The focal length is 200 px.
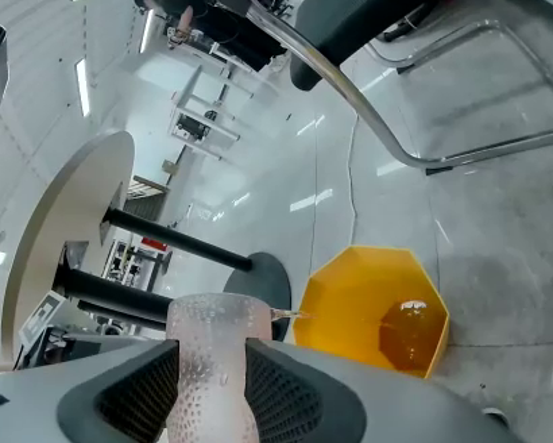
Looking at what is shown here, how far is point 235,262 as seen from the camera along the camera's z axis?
99.7 centimetres

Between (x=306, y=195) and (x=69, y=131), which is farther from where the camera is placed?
(x=69, y=131)

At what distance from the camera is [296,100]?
1368mm

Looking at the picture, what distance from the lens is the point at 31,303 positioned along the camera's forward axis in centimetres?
16.9

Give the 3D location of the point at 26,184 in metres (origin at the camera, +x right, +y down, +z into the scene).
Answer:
(-4.062, -0.757, 1.729)

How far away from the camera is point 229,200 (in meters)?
1.739

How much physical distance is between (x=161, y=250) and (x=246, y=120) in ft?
9.593

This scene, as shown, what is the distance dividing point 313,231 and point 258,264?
1.141ft

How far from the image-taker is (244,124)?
2.273 metres

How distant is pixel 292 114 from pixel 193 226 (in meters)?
1.828

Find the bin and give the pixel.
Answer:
(352, 316)

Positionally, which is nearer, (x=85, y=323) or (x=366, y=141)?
(x=85, y=323)

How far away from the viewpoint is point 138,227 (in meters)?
0.701

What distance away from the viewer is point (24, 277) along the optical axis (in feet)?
0.473

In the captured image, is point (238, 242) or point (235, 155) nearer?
point (238, 242)

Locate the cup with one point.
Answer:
(212, 385)

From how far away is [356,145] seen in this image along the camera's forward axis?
0.786 m

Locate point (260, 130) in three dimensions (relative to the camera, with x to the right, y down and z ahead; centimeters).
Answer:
(-10.7, -79.6, 173.1)

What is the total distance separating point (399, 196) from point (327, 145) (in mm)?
456
